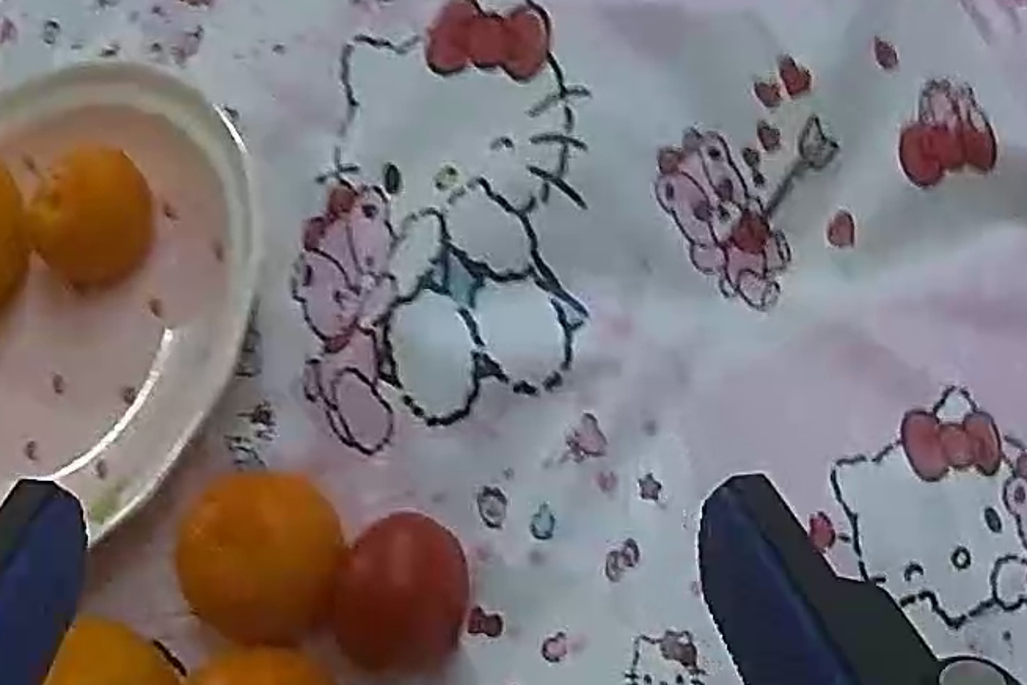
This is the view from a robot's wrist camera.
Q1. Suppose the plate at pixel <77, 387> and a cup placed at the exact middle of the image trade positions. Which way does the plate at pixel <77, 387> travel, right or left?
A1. right

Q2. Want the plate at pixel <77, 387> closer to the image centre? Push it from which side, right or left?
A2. left

